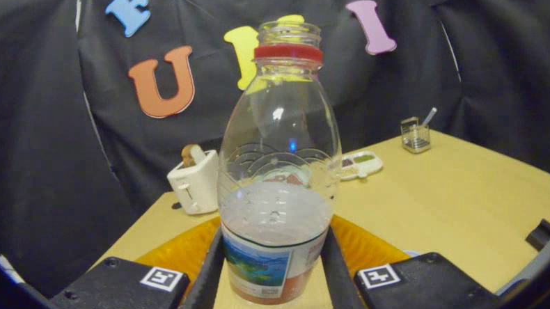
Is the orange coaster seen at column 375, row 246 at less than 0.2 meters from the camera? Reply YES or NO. YES
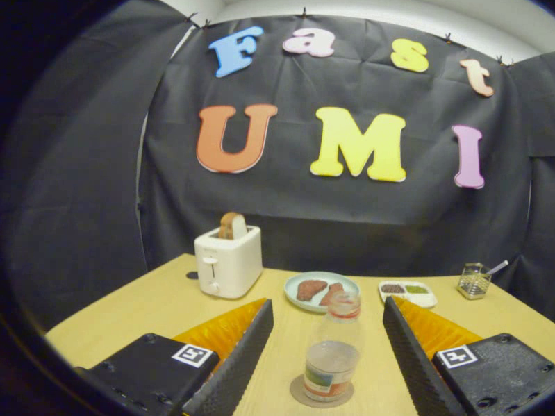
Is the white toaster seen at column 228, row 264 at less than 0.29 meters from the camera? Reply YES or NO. NO
